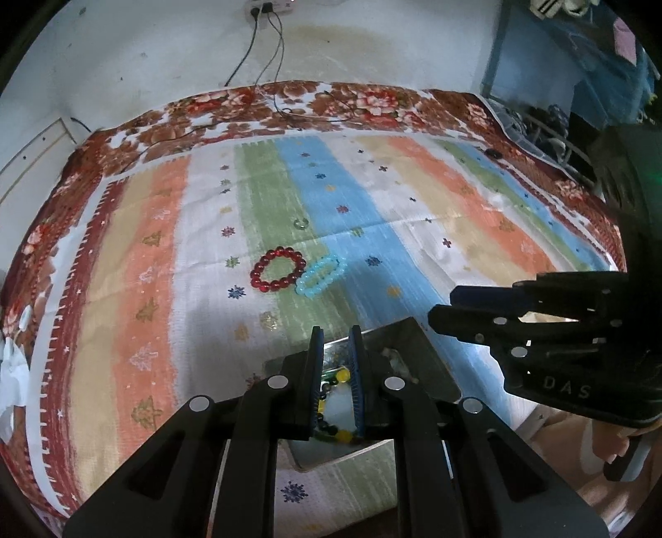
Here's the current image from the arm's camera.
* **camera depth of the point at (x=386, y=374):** 84 mm.
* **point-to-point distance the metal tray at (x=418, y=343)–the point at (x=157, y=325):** 295 mm.
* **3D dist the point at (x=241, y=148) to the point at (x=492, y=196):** 638 mm.
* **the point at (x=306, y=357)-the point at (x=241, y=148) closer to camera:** The point at (x=306, y=357).
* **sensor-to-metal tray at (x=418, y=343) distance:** 217 mm.
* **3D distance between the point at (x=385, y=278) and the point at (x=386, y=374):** 259 mm.
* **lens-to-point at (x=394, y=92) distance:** 836 mm.
